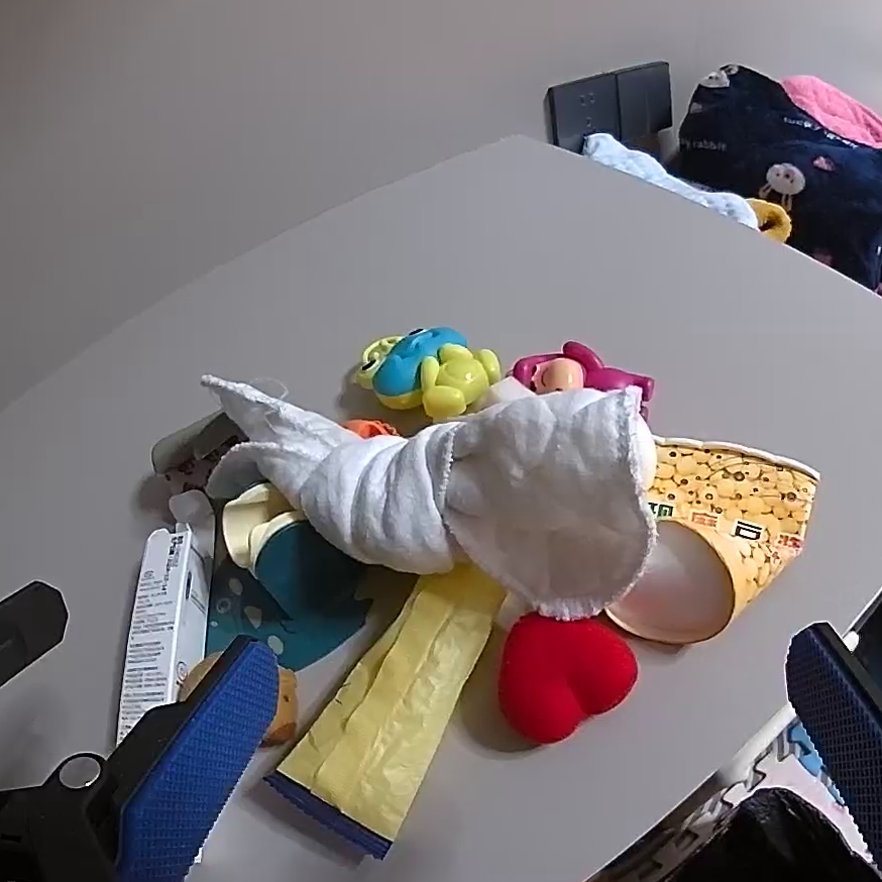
**Can you estimate how far the white cloth near column 529, row 487 is from the red plush heart near column 562, row 674?**
0.066 metres.

**What would you say the width of the red plush heart near column 562, row 674 is?**
0.045 metres.

**Which is nearer to the camera, would you say: the yellow paper cup near column 731, row 506 or the red plush heart near column 562, row 674?**
The red plush heart.

**What depth would a depth sensor at the camera report for the white cloth near column 529, row 487?**
0.181 metres.

